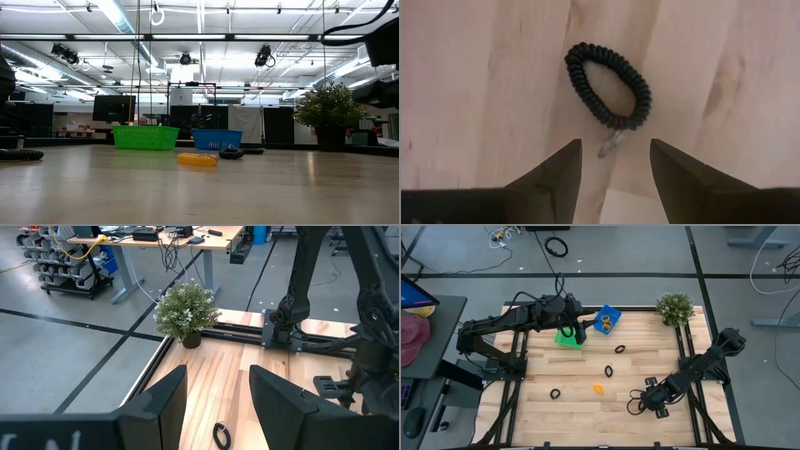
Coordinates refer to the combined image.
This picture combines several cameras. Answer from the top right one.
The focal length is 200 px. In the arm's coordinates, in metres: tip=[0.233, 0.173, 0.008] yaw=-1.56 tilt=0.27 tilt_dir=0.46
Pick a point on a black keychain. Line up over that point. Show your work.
Black keychain: pixel (608, 86)
Where the gripper would land: (618, 138)
Gap right in the picture ≈ -0.007 m
Gap up in the picture ≈ 0.032 m
Picture right, in the arm's axes = (cos(yaw), sin(yaw)) = (cos(-1.56), sin(-1.56)) = (0.011, -1.000)
Picture up, in the arm's axes = (-sin(yaw), cos(yaw)) = (1.000, 0.011)
Move = gap right × picture right + gap up × picture up = -0.007 × (0.011, -1.000) + 0.032 × (1.000, 0.011) = (0.032, 0.007) m
New position = tip + move = (0.233, 0.173) + (0.032, 0.007) = (0.265, 0.180) m
Length of the move = √(0.032² + 0.007²) = 0.033 m
Lined up to begin with (within 0.02 m)? 0.033 ≥ 0.02, so no
